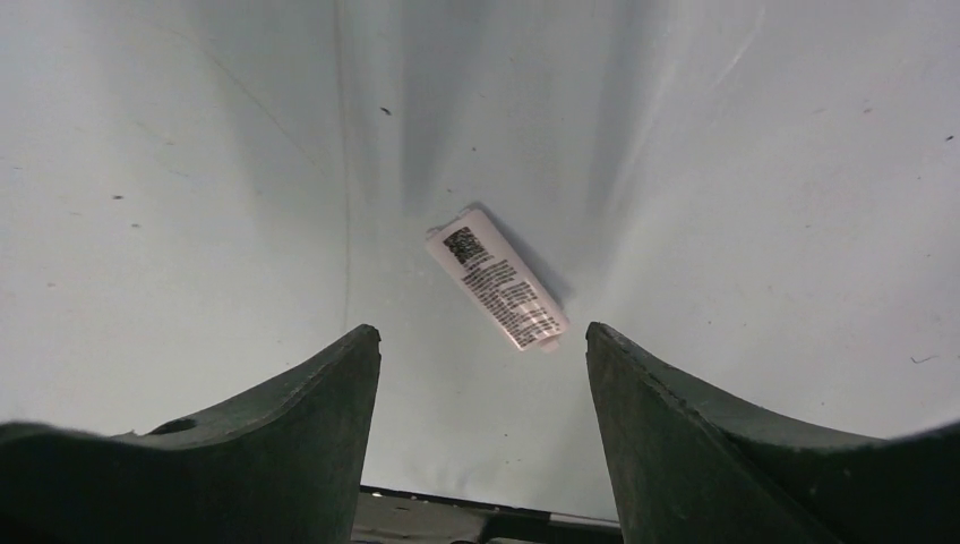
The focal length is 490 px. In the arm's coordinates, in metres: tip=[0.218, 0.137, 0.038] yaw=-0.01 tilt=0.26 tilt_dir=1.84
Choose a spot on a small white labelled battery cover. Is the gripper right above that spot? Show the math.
Small white labelled battery cover: at (468, 246)
Where the gripper would land: (488, 276)
Offset right in the picture ≈ -0.007 m
Offset up in the picture ≈ 0.012 m
Picture right, in the arm's axes = (cos(yaw), sin(yaw)) = (cos(-0.01), sin(-0.01)) = (1.000, -0.010)
Picture up, in the arm's axes = (-sin(yaw), cos(yaw)) = (0.010, 1.000)
Move = offset right × picture right + offset up × picture up = -0.007 × (1.000, -0.010) + 0.012 × (0.010, 1.000) = (-0.007, 0.012) m
New position = tip + move = (0.218, 0.137) + (-0.007, 0.012) = (0.211, 0.149) m
Distance to move = √((-0.007)² + 0.012²) = 0.014 m
Lined up (within 0.02 m)? 0.014 < 0.02, so yes
